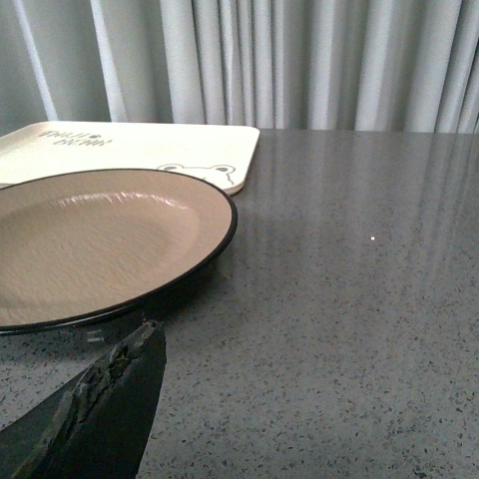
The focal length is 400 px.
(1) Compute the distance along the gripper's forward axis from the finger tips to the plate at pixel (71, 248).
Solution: About 19.6 centimeters.
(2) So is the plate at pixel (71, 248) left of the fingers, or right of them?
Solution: Going by the photo, left.
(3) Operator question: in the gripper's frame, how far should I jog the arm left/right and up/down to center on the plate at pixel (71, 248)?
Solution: Move the gripper 17.9 centimeters to the left and 9.2 centimeters down.
